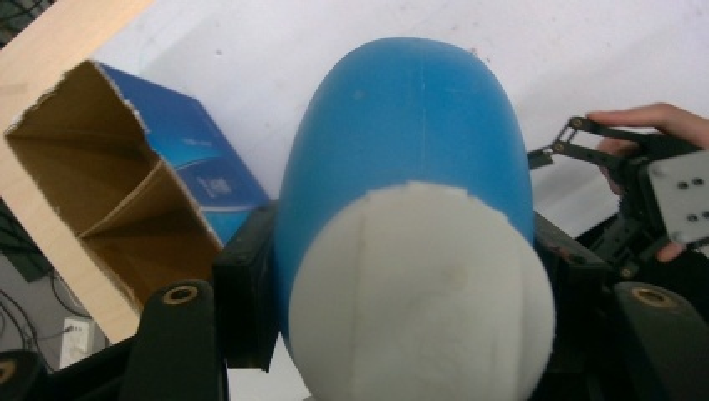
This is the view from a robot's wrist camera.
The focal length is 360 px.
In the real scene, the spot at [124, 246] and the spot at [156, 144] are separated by 0.105 meters, point to point.
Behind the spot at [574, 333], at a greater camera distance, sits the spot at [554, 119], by 0.351 meters.
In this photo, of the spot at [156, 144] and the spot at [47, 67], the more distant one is the spot at [47, 67].
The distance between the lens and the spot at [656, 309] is 0.065 meters.
